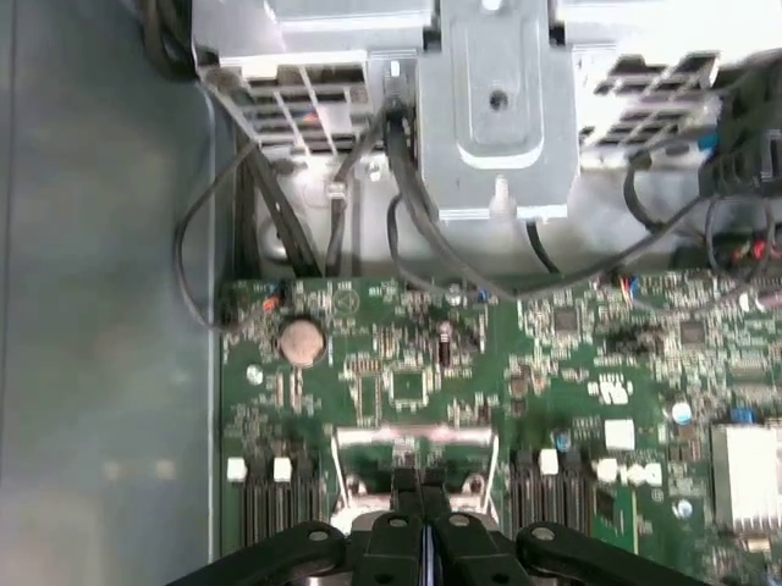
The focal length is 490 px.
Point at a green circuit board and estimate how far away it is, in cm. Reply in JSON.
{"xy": [595, 381], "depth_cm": 22.2}
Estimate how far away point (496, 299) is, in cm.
22.6
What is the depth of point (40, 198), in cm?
11.9
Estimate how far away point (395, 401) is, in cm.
22.5
